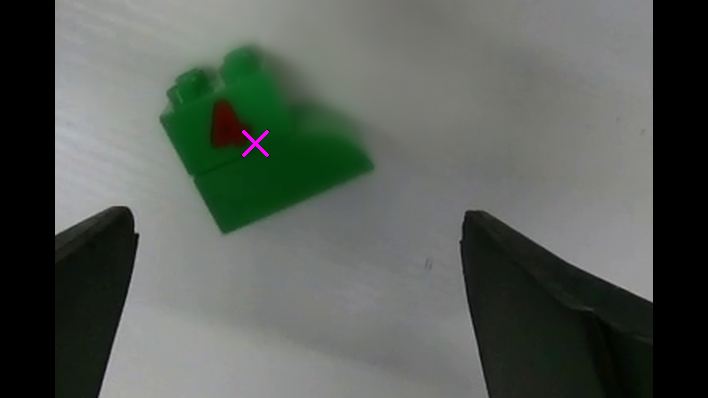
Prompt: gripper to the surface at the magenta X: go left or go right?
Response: Left

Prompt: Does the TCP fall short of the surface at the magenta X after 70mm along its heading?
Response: Nope

